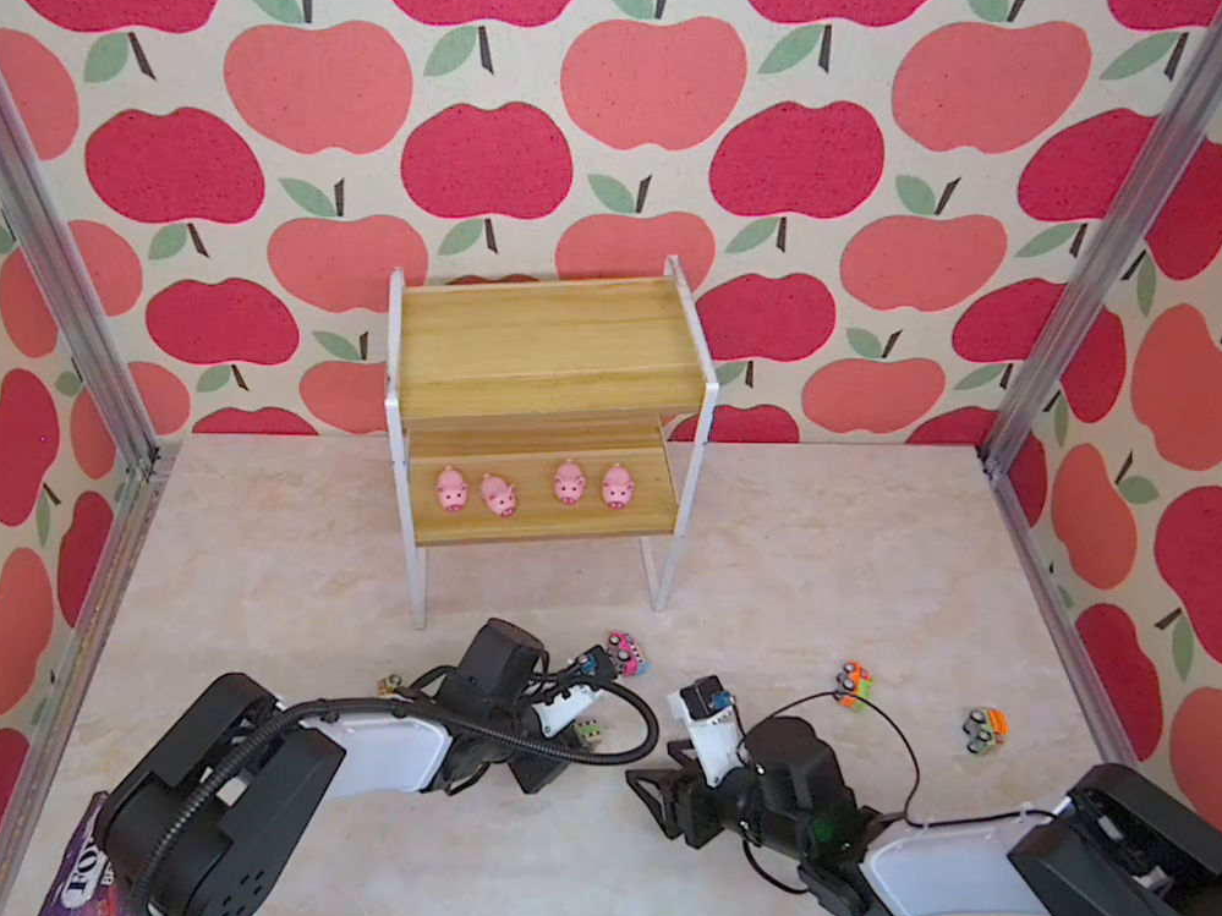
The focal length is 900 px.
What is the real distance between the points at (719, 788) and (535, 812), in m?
0.203
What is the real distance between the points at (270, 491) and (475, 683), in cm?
55.4
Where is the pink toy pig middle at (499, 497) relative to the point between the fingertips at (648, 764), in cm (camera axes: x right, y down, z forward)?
-15.2, -27.3, 2.8
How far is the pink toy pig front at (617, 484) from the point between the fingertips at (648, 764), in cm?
29.1
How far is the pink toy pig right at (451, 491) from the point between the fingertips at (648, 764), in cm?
34.7
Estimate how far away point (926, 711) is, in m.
0.986
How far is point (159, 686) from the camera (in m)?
1.007
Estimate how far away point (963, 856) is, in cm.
57.1
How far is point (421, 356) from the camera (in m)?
0.860
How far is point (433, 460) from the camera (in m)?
0.997
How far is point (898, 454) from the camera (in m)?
1.241
